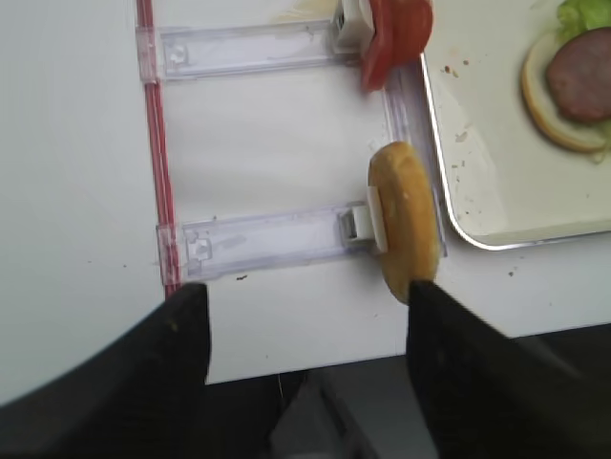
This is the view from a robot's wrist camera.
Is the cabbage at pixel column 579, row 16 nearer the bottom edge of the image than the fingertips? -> no
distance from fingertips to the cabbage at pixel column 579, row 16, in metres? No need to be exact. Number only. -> 0.32
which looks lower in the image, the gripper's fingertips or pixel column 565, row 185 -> the gripper's fingertips
